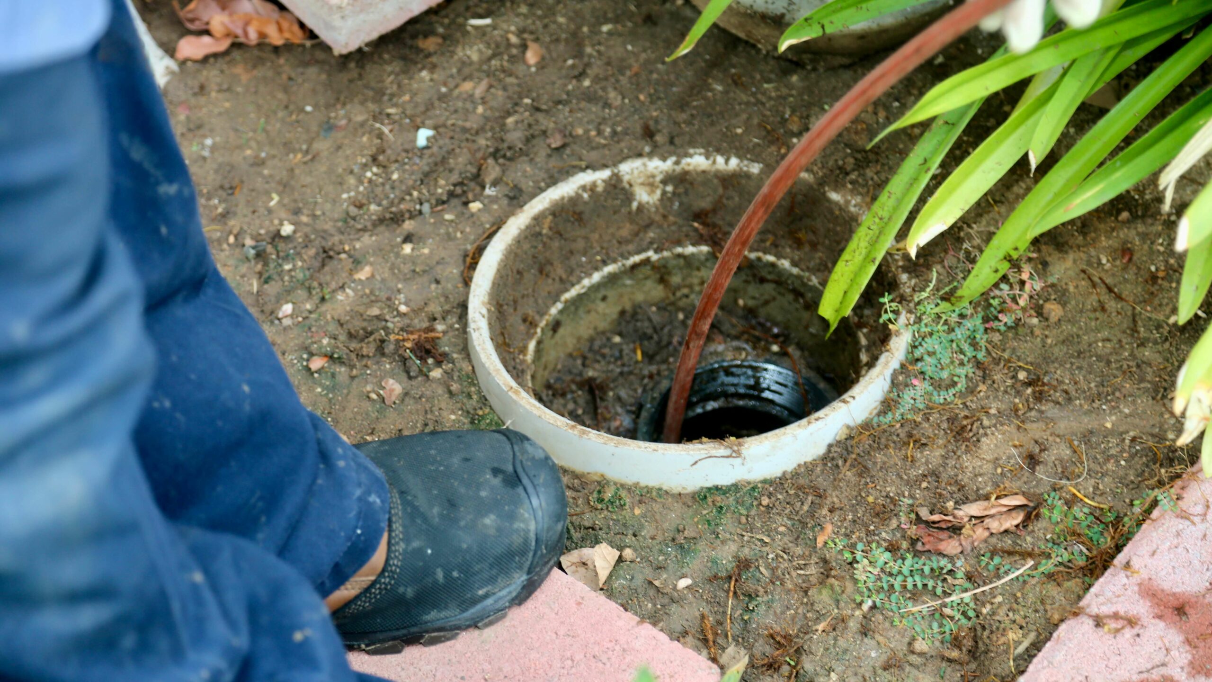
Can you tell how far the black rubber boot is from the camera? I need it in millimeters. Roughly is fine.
The depth is 749 millimeters.
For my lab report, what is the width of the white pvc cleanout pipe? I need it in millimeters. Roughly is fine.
Something like 270 millimeters.
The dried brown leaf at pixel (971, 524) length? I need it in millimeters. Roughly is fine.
Somewhere around 79 millimeters.
